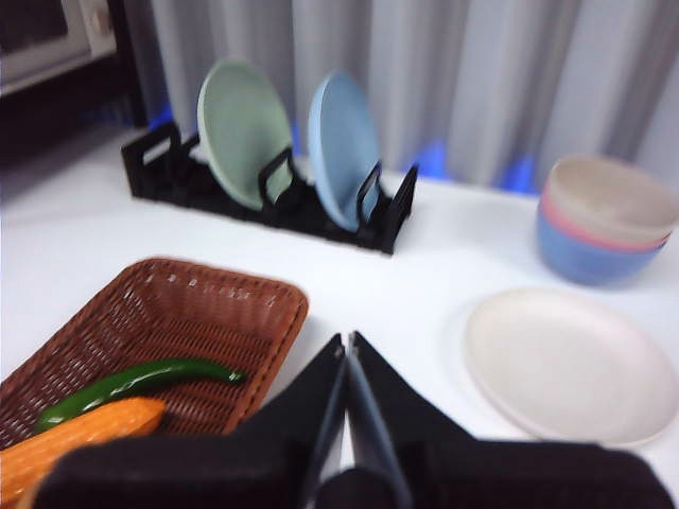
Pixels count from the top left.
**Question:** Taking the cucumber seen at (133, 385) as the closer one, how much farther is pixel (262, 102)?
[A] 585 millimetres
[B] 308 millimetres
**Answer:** B

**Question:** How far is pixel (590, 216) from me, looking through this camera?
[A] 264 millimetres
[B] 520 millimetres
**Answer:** B

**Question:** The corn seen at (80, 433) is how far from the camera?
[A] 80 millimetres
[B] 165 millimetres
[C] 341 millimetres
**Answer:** C

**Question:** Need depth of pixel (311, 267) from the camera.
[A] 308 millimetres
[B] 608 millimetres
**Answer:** B

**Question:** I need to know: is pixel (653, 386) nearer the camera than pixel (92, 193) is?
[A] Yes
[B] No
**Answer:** A

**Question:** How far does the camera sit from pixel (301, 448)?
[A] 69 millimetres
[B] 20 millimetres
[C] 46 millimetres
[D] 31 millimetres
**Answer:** A

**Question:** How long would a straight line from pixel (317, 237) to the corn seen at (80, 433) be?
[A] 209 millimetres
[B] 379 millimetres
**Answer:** B

